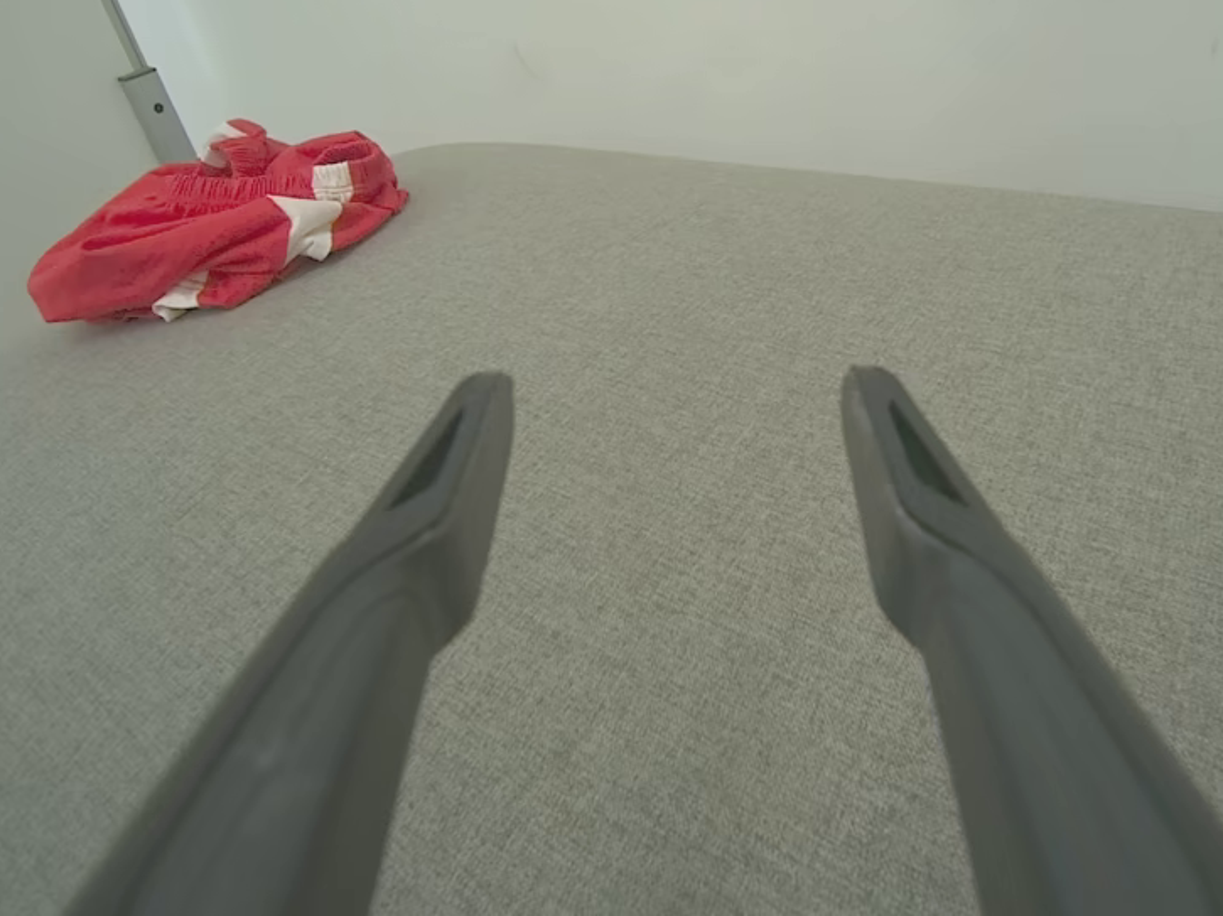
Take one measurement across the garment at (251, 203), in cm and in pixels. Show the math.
Physical span ≈ 18.9 cm
Opposite edges: (41, 314), (373, 140)
Span in the image = √((373 - 41)² + (314 - 140)²) = 375 px
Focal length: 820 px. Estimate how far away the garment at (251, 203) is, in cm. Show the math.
Distance from the camera = focal length · physical span / span in the image = 820 · 18.9 / 375 = 41.3 cm
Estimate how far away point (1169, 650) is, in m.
0.175
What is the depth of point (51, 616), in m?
0.257
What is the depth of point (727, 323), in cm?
30.9
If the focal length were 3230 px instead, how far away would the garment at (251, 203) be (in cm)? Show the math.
Distance from the camera = focal length · physical span / span in the image = 3230 · 18.9 / 375 = 162.8 cm
